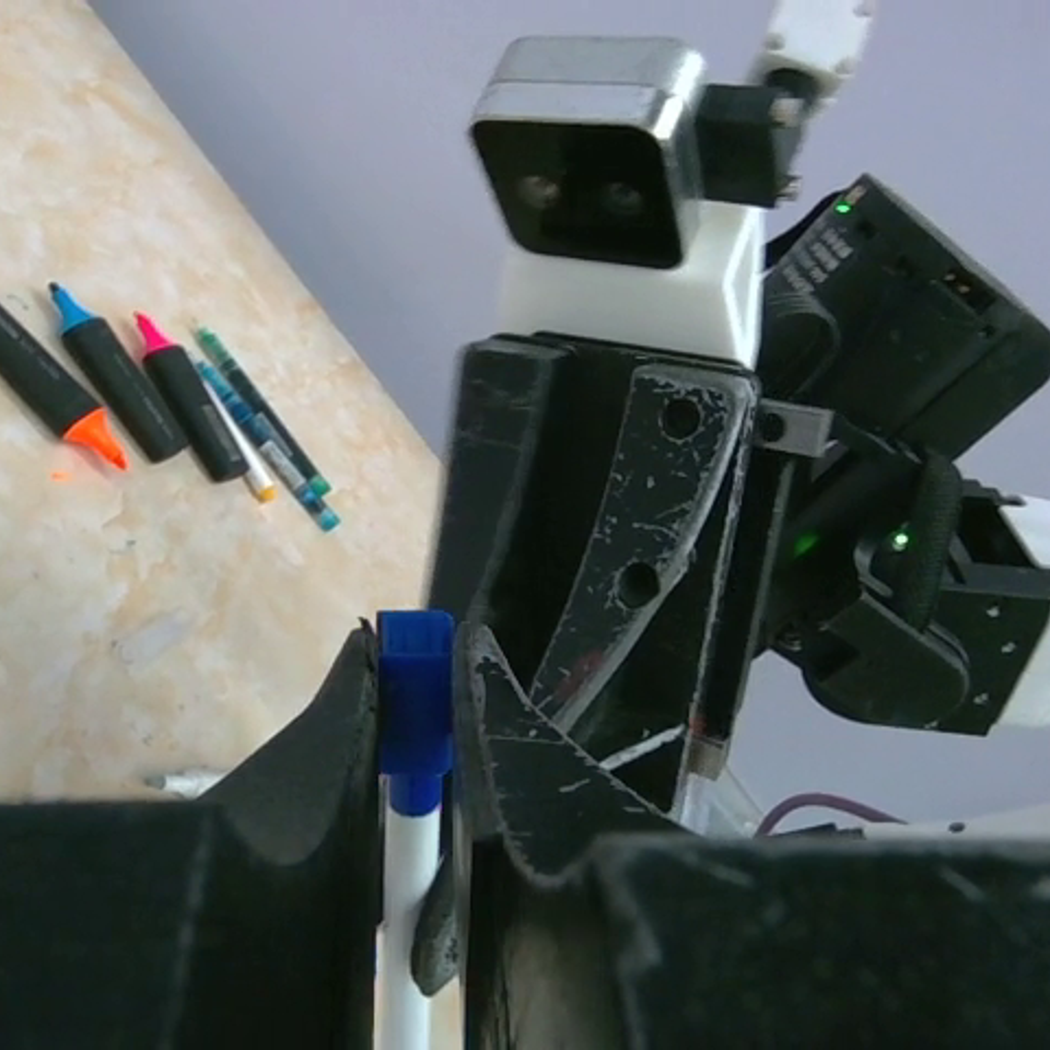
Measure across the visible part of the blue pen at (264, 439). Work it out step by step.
True size ≈ 11.8 cm
Edges: (198, 359), (335, 526)
Size in pixels = √((335 − 198)² + (526 − 359)²) = 216 px
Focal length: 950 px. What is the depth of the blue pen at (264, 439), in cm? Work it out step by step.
Depth = focal length × true size / size in pixels = 950 × 11.8 / 216 = 51.9 cm
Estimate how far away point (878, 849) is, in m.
0.034
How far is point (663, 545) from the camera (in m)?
0.180
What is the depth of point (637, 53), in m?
0.177
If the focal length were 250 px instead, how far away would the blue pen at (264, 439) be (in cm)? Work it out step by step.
Depth = focal length × true size / size in pixels = 250 × 11.8 / 216 = 13.7 cm
